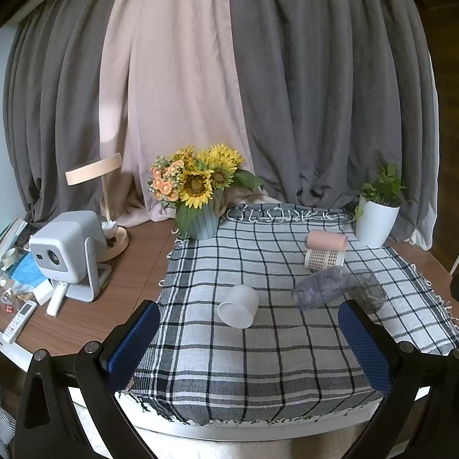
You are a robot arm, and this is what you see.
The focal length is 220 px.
The white cup at (x=238, y=308) is approximately 2.4 inches in width.
The picture puts the houndstooth paper cup at (x=317, y=260) at a depth of 19.7 inches.
The distance between the lens and the white cup at (x=238, y=308) is 14.2 inches.
Measured point to point, the checked cloth at (x=291, y=365) and the white cup at (x=238, y=308) are 5.4 inches apart.
